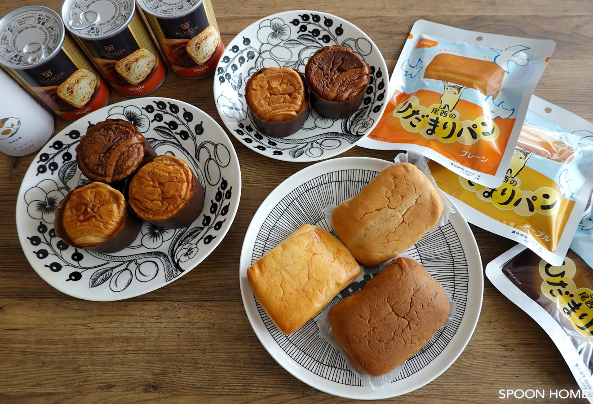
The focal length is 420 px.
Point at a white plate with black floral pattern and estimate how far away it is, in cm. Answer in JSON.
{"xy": [429, 251], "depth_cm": 44.2}
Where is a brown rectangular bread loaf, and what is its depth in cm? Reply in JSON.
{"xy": [389, 317], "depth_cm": 39.8}
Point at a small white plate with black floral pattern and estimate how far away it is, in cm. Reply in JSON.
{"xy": [152, 239], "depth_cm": 44.0}
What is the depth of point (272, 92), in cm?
45.1
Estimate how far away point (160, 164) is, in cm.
41.3
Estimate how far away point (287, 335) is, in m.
0.41
